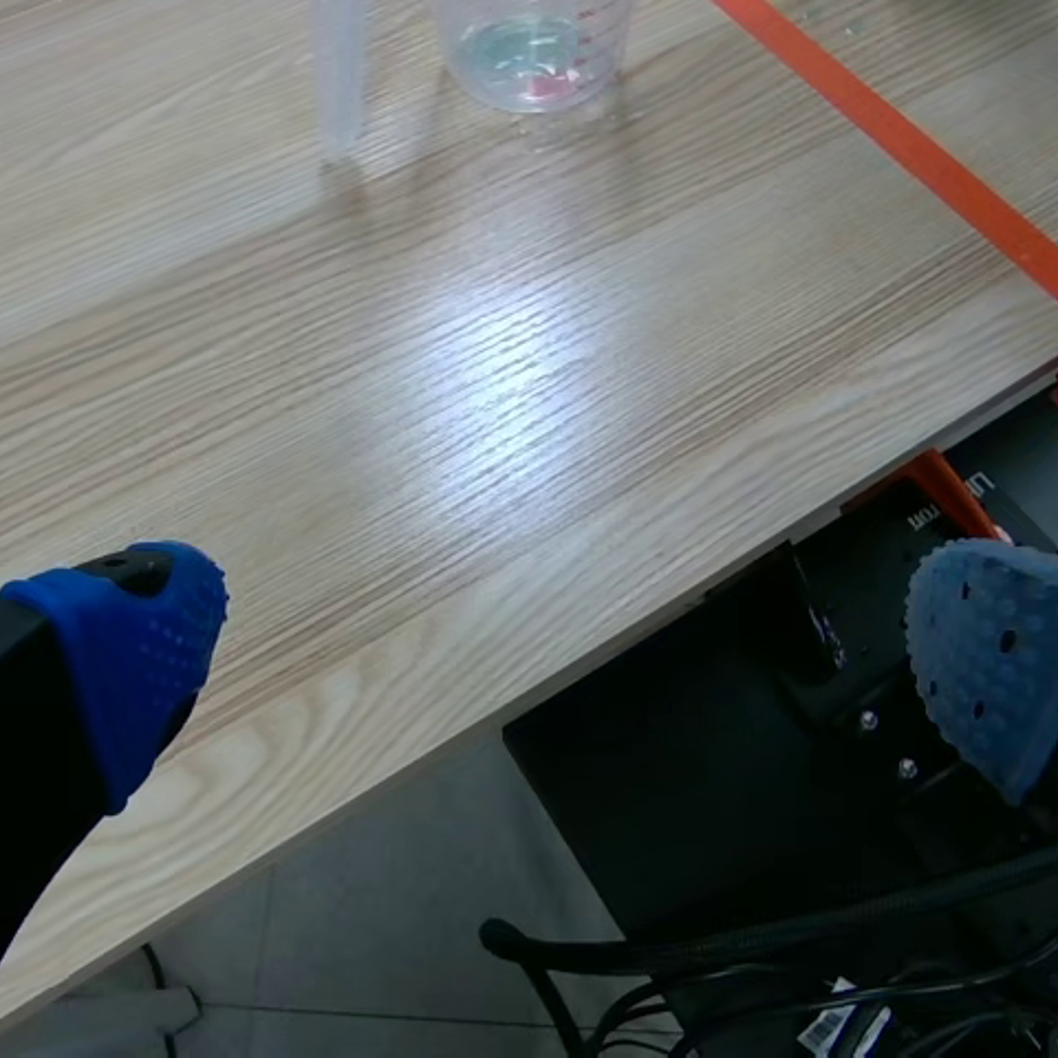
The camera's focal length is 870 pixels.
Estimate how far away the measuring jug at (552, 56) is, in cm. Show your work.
Actual size ≈ 7.0 cm
Edges: (446, 56), (622, 56)
Size in pixels = 622 − 446 = 176 px
Depth = focal length × actual size ÷ size in pixels = 870 × 7.0 ÷ 176 = 34.6 cm
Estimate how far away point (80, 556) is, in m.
0.272
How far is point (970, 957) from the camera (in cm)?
40.9
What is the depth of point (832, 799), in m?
0.455
